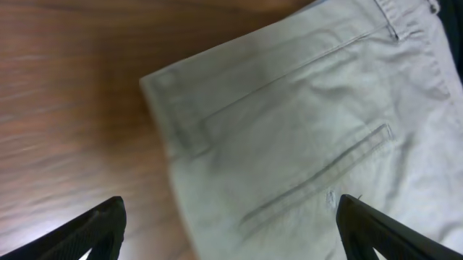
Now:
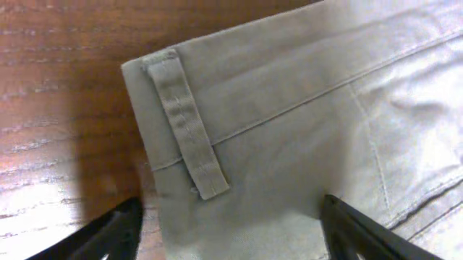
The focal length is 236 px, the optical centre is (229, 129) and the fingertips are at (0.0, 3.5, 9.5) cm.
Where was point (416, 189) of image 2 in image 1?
[336, 143]
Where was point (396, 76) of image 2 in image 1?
[313, 71]
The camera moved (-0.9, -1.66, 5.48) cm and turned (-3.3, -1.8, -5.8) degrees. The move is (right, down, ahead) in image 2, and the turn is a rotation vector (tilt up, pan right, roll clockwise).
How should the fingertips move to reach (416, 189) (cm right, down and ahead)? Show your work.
In image 1: (336, 143)
Lens distortion: small
Without the rotation = (336, 143) rotated by (3.3, 1.8, 5.8) degrees = (343, 141)
Parallax in x = 343 - 416 = -73 px
Pixels from centre = 343 - 229 = 114 px
Depth = (focal length * move right - pixels from centre * move ahead) / parallax = (236 * (-0.9) - 114 * 5.48) / (-73) = (-212.4 - 624.72) / (-73) = -837.12 / (-73) = 11.5 cm
Right of the camera ≈ 9.3 cm
Down from the camera ≈ 3.0 cm
Offset = (right, down, depth) - fingertips = (9.3, 3.0, 11.5) - (0.0, 3.5, 9.5) = (9.3, -0.5, 2.0) cm
Would closing now pinch that exact spot? no
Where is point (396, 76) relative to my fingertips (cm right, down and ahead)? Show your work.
In image 1: (313, 71)
Lens distortion: small
Without the rotation = (313, 71) rotated by (3.3, 1.8, 5.8) degrees = (329, 65)
Parallax in x = 329 - 396 = -67 px
Pixels from centre = 329 - 229 = 100 px
Depth = (focal length * move right - pixels from centre * move ahead) / parallax = (236 * (-0.9) - 100 * 5.48) / (-67) = (-212.4 - 548) / (-67) = -760.4 / (-67) = 11.3 cm
Right of the camera = (x - centre x) * depth / focal length = (396 - 229) * 11.3 / 236 = 8.0 cm
Down from the camera = (y - centre y) * depth / focal length = (76 - 129) * 11.3 / 236 = -2.5 cm
Offset = (right, down, depth) - fingertips = (8.0, -2.5, 11.3) - (0.0, 3.5, 9.5) = (8.0, -6.0, 1.8) cm
Would closing now pinch that exact spot? no
